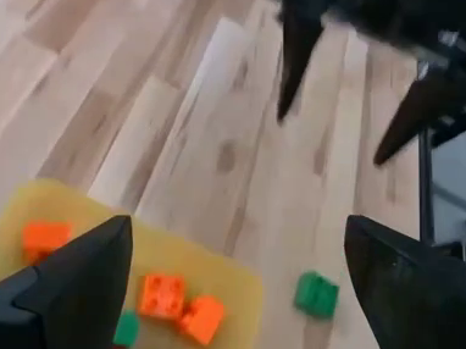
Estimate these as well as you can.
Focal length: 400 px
Q: How wide is the stray orange block at pixel (199, 322) where the fingers would close on it? Round it. Reply in plain English.
A: The stray orange block at pixel (199, 322): about 1 inch.
Q: Please compute the straight-line distance between the stray orange block at pixel (199, 322) and the small green block at pixel (126, 333). Round it. Reply in plain English.
A: Just about 2 inches.
